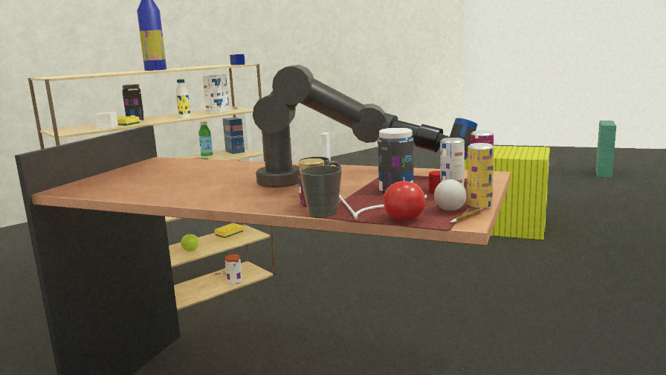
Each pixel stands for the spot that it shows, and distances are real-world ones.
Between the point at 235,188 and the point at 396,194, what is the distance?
0.53 meters

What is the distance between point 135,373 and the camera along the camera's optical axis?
188.7 cm

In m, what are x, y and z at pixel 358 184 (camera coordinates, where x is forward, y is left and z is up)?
(1.431, -0.067, 0.009)

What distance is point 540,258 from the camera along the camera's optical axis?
8.837 feet

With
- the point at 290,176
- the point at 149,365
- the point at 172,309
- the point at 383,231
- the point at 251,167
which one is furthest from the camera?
the point at 172,309

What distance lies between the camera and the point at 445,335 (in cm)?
204.0

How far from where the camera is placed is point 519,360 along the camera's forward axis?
73.22 inches

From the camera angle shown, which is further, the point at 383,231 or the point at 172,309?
the point at 172,309

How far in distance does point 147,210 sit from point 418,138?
2.307 ft

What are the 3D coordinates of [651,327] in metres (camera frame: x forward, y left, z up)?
(2.024, -1.170, -0.515)

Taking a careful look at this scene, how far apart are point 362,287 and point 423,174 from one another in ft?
3.56

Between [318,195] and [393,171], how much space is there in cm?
23.1

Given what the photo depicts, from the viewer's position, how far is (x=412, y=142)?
129.2 cm

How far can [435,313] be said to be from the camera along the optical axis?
2.20 meters

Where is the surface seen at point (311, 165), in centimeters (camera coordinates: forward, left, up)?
(121.8, 4.8, 4.8)

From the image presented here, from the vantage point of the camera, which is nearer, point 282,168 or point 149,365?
point 282,168

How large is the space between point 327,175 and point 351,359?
3.292ft

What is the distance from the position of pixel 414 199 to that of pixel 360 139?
1.442ft

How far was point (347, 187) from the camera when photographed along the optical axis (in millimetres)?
1400

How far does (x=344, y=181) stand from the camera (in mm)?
1461

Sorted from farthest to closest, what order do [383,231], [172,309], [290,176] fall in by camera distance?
[172,309] → [290,176] → [383,231]

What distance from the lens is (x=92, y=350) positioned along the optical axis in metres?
1.71

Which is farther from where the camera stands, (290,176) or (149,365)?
(149,365)
